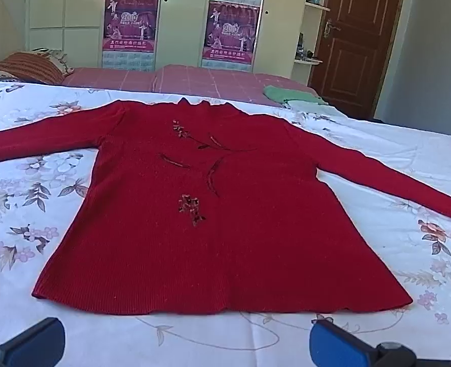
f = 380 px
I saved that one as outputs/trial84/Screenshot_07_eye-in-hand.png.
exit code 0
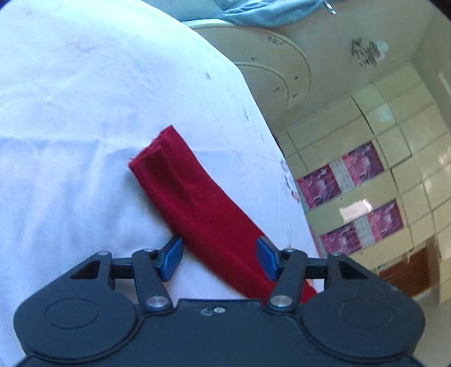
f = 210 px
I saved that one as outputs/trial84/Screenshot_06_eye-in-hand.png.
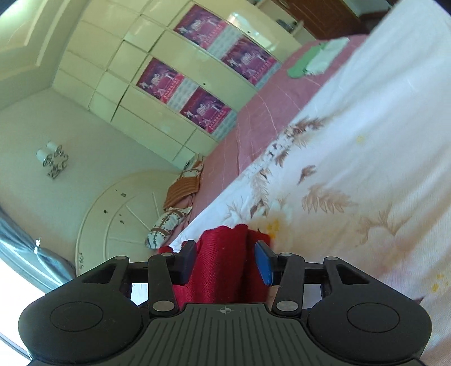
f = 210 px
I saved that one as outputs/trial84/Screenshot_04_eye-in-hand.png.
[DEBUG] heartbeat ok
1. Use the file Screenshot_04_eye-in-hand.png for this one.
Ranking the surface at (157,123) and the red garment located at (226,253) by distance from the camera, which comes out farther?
the surface at (157,123)
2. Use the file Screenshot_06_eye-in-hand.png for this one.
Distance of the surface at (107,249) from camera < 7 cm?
nope
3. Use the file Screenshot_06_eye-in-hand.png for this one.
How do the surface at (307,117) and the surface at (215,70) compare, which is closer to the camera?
the surface at (215,70)
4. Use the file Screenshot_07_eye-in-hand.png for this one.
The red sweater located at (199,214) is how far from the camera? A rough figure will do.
about 42 cm
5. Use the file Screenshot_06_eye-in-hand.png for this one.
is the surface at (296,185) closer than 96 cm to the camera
nope
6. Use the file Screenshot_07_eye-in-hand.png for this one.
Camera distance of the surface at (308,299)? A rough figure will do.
about 33 cm
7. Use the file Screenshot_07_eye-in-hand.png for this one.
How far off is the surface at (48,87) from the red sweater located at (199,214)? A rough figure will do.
about 54 cm
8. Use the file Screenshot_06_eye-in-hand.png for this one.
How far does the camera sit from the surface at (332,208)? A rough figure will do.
about 214 cm
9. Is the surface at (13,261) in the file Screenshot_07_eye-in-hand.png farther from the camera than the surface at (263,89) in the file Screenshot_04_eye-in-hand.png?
nope
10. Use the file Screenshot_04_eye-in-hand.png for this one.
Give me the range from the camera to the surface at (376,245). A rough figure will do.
about 9 cm
